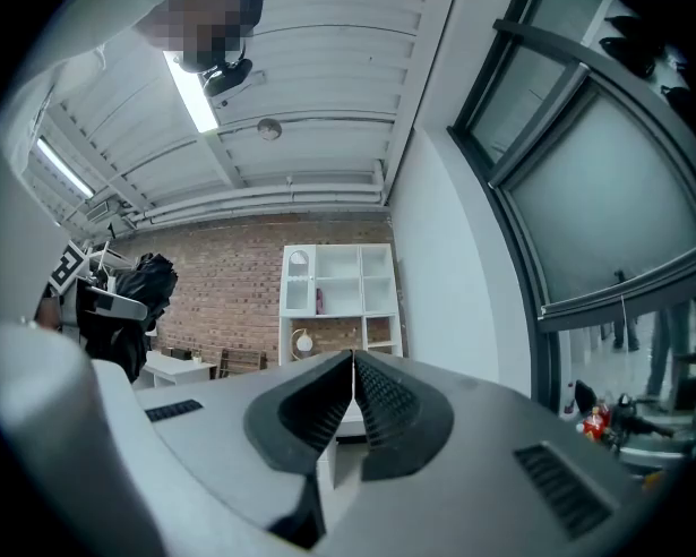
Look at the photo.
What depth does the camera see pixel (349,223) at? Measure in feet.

7 ft

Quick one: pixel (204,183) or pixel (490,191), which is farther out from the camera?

pixel (204,183)

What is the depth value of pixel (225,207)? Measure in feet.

6 ft

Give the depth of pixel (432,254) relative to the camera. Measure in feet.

4 ft

